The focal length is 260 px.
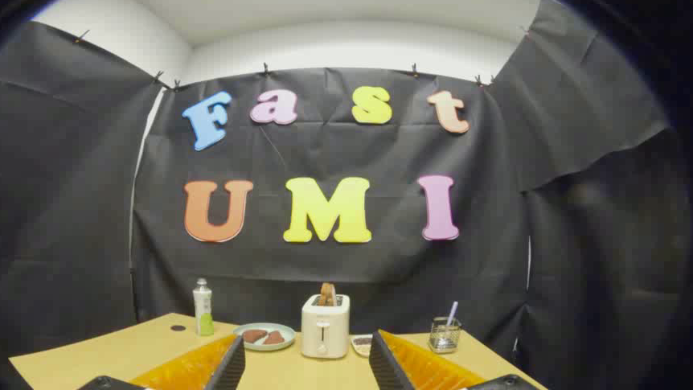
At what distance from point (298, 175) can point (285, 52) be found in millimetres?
1003

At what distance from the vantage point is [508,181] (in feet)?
3.377

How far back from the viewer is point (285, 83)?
117.4 cm

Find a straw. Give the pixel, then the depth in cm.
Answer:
(453, 311), 64.1 cm

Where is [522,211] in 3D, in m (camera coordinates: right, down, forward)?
(0.818, 0.045, 0.983)

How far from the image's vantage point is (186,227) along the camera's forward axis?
2.941 feet

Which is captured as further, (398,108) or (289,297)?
(398,108)

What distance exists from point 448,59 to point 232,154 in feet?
4.800

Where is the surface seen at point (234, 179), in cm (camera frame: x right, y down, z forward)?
(-45.6, -8.4, 99.9)

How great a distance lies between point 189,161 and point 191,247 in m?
0.454

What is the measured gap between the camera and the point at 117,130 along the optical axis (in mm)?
773

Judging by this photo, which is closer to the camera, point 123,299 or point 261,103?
point 123,299

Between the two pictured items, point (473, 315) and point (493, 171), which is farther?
point (493, 171)

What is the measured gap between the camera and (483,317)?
84.9 centimetres

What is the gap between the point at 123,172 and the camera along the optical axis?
0.808 m

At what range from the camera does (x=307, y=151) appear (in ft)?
3.455

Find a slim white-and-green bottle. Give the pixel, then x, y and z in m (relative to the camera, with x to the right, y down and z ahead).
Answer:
(202, 307), at (-0.415, 0.367, 0.601)

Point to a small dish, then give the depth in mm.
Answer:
[361, 343], 608 mm

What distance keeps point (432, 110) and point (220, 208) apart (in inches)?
42.75

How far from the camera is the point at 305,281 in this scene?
869mm
